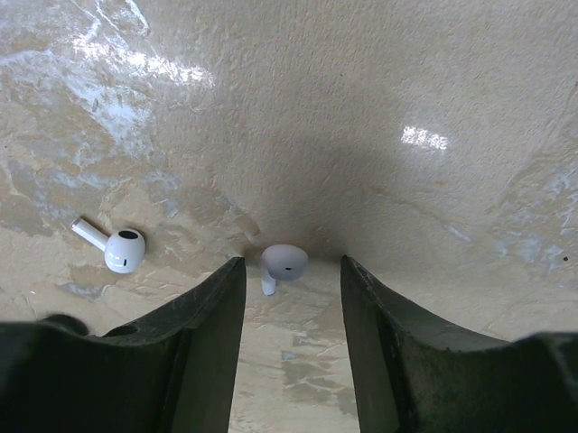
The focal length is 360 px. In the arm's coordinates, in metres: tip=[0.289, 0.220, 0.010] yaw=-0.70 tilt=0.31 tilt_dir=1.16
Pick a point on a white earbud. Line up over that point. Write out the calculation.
White earbud: pixel (284, 262)
Where the gripper would land: (292, 264)
Offset right in the image ≈ -0.003 m
Offset up in the image ≈ 0.002 m
Image right, in the arm's axes = (cos(yaw), sin(yaw)) = (cos(-0.70), sin(-0.70)) = (0.765, -0.644)
Image up, in the arm's axes = (-sin(yaw), cos(yaw)) = (0.644, 0.765)
Move = offset right × image right + offset up × image up = -0.003 × (0.765, -0.644) + 0.002 × (0.644, 0.765) = (-0.001, 0.003) m
New position = tip + move = (0.289, 0.220) + (-0.001, 0.003) = (0.288, 0.223) m
Length of the move = √((-0.001)² + 0.003²) = 0.003 m
Lined up before moving (within 0.02 m)? 0.003 < 0.02, so yes
